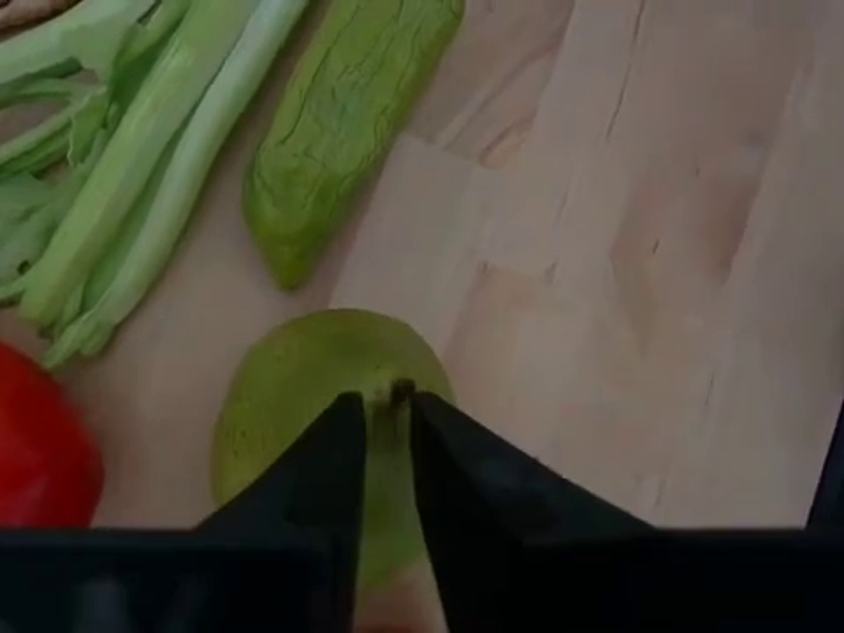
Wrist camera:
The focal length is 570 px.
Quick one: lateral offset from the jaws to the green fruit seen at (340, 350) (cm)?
1.1 cm to the left.
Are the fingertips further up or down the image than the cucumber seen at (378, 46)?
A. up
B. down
B
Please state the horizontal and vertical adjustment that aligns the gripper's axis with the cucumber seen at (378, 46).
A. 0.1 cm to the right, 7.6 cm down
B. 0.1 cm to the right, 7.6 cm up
B
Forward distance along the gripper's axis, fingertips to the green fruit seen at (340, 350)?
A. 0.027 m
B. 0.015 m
A
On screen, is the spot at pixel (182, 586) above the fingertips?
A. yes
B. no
B
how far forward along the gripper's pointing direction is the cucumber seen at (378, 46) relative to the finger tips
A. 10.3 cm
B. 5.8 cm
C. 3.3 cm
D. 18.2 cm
A
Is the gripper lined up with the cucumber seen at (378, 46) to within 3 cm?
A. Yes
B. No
B
